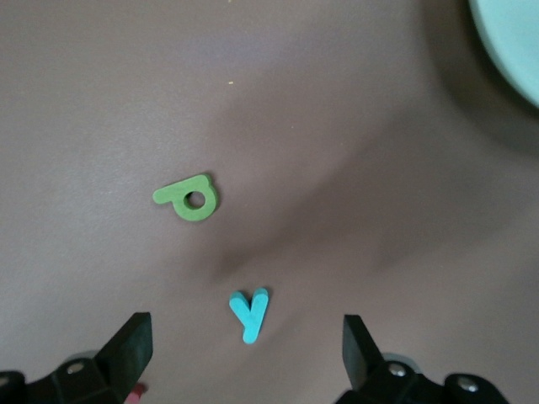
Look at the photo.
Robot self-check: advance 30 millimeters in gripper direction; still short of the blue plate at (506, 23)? no
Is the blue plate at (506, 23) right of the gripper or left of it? right
